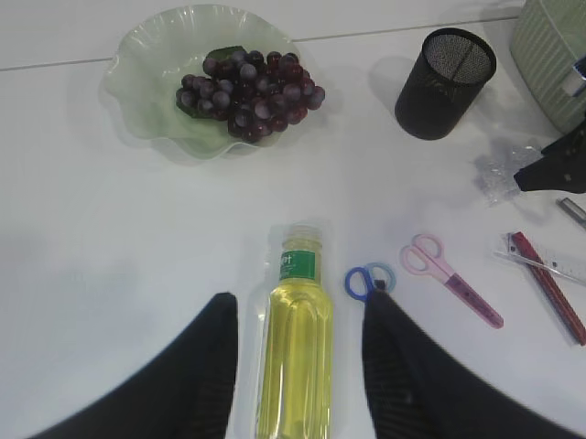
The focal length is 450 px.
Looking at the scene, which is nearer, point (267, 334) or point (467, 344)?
point (267, 334)

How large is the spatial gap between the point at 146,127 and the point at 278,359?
28.0 cm

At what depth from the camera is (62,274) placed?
1.474 feet

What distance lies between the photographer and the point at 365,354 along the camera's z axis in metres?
0.12

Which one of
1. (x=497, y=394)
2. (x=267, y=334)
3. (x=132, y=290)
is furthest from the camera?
(x=132, y=290)

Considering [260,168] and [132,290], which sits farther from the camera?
[260,168]

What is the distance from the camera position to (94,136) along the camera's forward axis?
1.712 feet

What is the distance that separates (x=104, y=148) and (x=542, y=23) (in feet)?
1.79

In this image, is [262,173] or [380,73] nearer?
[262,173]

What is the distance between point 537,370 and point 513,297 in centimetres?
7.4

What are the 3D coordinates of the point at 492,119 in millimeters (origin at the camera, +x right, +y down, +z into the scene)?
(259, -111, 592)

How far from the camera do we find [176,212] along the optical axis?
19.29 inches

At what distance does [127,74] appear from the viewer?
1.690 feet

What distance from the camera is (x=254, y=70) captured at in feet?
1.58

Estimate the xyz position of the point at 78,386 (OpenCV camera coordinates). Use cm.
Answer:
(-19.3, 16.4, 40.7)

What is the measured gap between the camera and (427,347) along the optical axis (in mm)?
90

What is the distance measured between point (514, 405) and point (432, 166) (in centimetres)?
50.2

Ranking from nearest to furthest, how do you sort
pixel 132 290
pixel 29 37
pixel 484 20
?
1. pixel 132 290
2. pixel 29 37
3. pixel 484 20

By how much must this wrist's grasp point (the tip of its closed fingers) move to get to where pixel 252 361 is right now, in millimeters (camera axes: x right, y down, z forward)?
(-42, 115, 310)

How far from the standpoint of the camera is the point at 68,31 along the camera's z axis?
587mm

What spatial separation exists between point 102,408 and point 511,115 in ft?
2.08

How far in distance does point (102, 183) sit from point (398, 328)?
466 millimetres

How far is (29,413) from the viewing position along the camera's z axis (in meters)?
0.39

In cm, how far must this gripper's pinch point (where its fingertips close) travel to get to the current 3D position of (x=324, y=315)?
29.8

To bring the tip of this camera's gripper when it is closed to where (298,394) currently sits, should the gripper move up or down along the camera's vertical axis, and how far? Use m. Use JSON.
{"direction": "down", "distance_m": 0.129}

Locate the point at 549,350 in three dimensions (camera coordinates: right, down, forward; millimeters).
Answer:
(261, 150, 463)

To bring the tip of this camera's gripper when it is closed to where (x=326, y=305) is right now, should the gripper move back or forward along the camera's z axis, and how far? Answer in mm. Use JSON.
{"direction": "forward", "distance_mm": 293}
